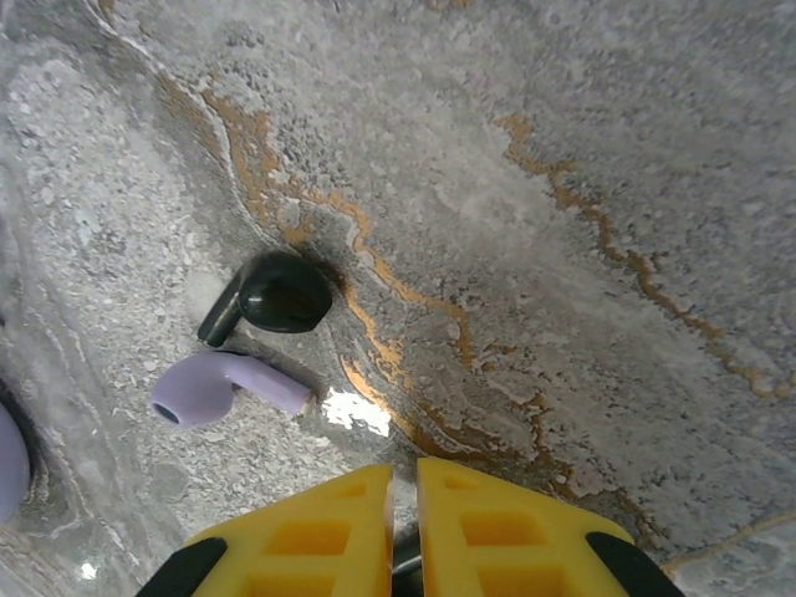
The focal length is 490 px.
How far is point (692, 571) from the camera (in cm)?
8.2
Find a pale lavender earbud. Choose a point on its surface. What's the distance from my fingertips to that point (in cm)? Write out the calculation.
Where the fingertips would meet: at (405, 482), depth ~ 9.4 cm
Pale lavender earbud: at (192, 394), depth ~ 9.5 cm
Ahead = object depth - fingertip depth = 9.5 - 9.4 = 0.1 cm
Right of the fingertips ~ -4.2 cm
Down from the fingertips ~ -1.7 cm
Total distance = sqrt(ahead**2 + right**2 + down**2) = sqrt(0.1**2 + (-4.2)**2 + (-1.7)**2) = 4.5 cm
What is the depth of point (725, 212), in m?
0.067
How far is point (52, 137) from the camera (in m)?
0.106
